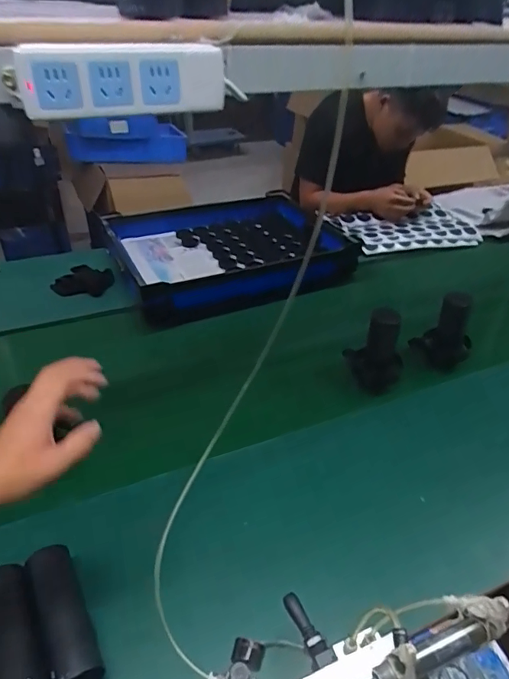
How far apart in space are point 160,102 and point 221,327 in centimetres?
75.5

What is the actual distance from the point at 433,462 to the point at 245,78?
702 millimetres

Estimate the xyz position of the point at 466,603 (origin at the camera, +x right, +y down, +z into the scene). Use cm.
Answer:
(18.4, 22.9, 40.4)

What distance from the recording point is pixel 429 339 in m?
1.059

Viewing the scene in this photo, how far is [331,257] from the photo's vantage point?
4.250 feet

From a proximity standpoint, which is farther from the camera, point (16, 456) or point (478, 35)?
point (478, 35)

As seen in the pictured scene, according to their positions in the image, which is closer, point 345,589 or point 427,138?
point 345,589

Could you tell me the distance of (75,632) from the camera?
0.555m

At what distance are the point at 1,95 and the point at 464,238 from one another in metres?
1.462

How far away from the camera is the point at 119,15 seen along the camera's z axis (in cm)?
43.1

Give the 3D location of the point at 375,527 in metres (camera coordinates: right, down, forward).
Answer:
(0.200, 0.310, 0.770)

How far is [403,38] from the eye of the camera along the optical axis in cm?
59.5

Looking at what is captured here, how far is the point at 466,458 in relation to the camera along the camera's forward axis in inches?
33.62

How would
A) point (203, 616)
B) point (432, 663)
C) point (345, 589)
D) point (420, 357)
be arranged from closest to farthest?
point (432, 663) < point (203, 616) < point (345, 589) < point (420, 357)

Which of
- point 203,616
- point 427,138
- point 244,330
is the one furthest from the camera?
point 427,138

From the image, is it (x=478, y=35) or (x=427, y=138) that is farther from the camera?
(x=427, y=138)

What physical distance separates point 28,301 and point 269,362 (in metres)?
0.656

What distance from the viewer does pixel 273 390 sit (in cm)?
101.7

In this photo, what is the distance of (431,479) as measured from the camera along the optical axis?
0.831 metres

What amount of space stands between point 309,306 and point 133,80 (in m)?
0.918

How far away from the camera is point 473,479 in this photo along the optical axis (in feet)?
2.718

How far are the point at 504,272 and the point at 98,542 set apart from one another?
57.08 inches

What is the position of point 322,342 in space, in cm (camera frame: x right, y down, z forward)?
(15.9, 0.6, 109.6)
